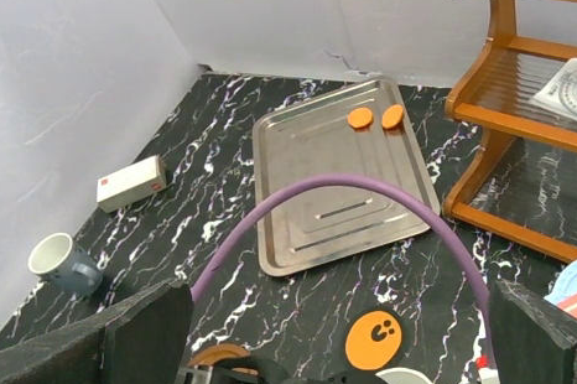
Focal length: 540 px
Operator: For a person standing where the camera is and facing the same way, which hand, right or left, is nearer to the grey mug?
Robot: left
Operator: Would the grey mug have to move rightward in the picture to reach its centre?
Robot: yes
